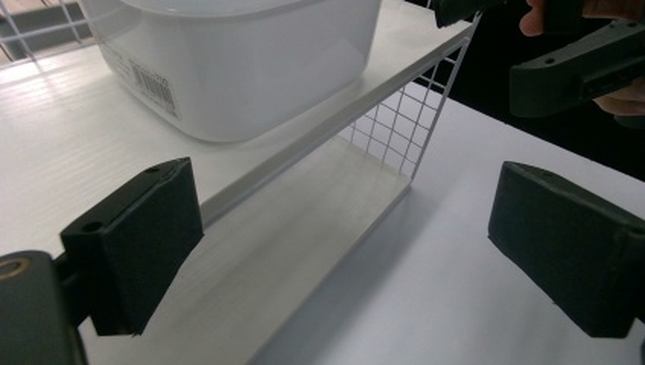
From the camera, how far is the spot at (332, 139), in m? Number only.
0.441
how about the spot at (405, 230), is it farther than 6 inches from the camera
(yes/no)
Yes
